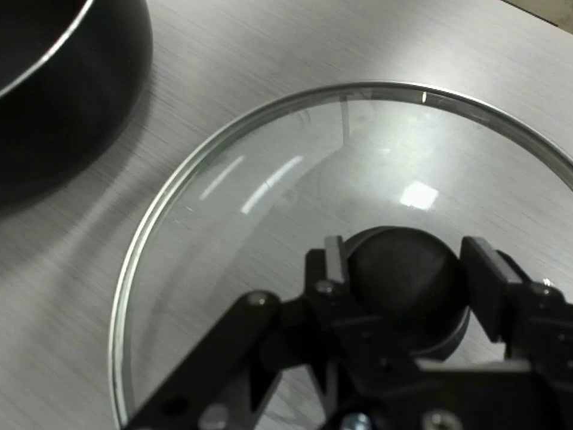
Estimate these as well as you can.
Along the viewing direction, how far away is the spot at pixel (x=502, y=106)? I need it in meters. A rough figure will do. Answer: 0.32 meters.
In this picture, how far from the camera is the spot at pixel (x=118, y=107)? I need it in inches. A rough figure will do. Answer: 12 inches.
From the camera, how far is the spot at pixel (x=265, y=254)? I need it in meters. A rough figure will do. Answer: 0.29 meters.
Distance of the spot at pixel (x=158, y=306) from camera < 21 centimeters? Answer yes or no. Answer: No.
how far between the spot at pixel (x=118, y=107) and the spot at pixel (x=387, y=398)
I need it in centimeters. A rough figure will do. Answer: 27 centimeters.
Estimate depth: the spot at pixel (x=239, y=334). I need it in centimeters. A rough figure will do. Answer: 11 centimeters.
